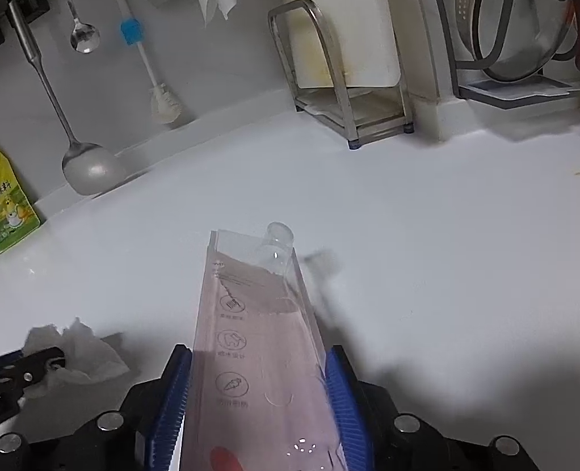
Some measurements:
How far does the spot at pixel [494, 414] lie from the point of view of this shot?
11.9 centimeters.
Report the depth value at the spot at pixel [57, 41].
38.3 centimeters.
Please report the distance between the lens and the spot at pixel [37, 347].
17.0 centimeters.
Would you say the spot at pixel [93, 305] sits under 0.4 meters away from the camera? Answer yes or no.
Yes.
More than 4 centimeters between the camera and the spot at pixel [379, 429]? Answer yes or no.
Yes.
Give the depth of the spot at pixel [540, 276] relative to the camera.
16.9 centimeters.
